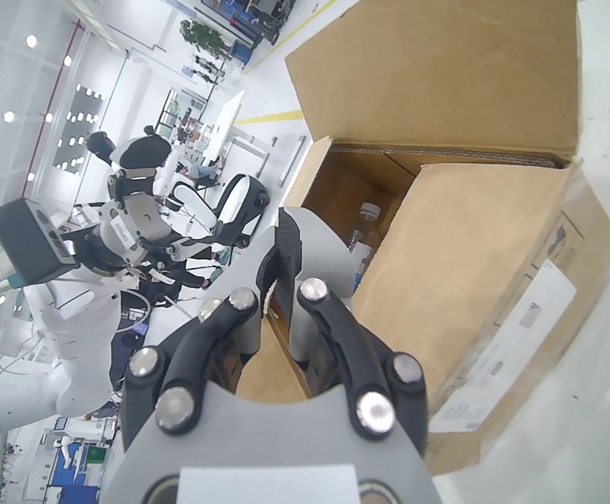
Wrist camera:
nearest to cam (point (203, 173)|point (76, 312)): point (76, 312)
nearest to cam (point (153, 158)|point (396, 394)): point (396, 394)
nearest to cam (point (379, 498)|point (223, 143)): point (379, 498)
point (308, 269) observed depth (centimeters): 9.5
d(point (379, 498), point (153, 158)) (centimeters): 30.3
